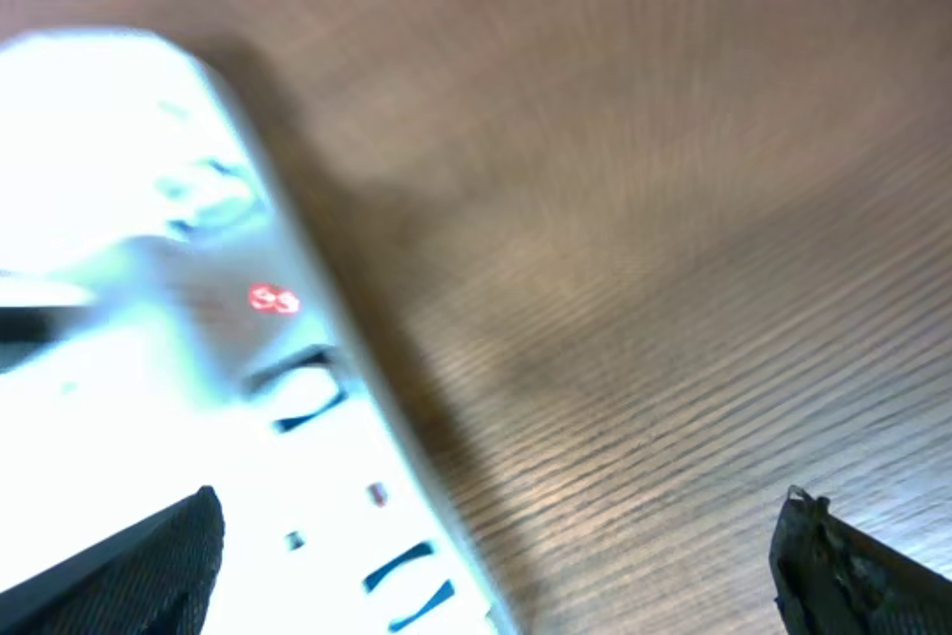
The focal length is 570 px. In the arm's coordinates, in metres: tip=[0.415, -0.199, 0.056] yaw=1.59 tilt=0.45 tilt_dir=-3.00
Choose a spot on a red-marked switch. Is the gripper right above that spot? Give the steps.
Red-marked switch: at (272, 300)
Going straight down, the gripper lands at: (513, 447)
Error right in the image ~ -0.058 m
Error up in the image ~ 0.039 m
Image right, in the arm's axes = (cos(yaw), sin(yaw)) = (cos(1.59), sin(1.59)) = (-0.019, 1.000)
Image up, in the arm's axes = (-sin(yaw), cos(yaw)) = (-1.000, -0.019)
Move = error right * image right + error up * image up = -0.058 * (-0.019, 1.000) + 0.039 * (-1.000, -0.019) = (-0.038, -0.059) m
Goal = tip + move = (0.415, -0.199) + (-0.038, -0.059) = (0.377, -0.258) m
Length of the move = sqrt((-0.038)**2 + (-0.059)**2) = 0.070 m
Lined up (within 0.02 m)? 0.070 >= 0.02, so no
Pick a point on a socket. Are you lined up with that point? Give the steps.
Socket: at (208, 304)
Going straight down, the gripper lands at: (513, 447)
Error right in the image ~ -0.063 m
Error up in the image ~ 0.037 m
Image right, in the arm's axes = (cos(yaw), sin(yaw)) = (cos(1.59), sin(1.59)) = (-0.019, 1.000)
Image up, in the arm's axes = (-sin(yaw), cos(yaw)) = (-1.000, -0.019)
Move = error right * image right + error up * image up = -0.063 * (-0.019, 1.000) + 0.037 * (-1.000, -0.019) = (-0.036, -0.064) m
Goal = tip + move = (0.415, -0.199) + (-0.036, -0.064) = (0.379, -0.263) m
Length of the move = sqrt((-0.036)**2 + (-0.064)**2) = 0.073 m
Lined up (within 0.02 m)? 0.073 >= 0.02, so no
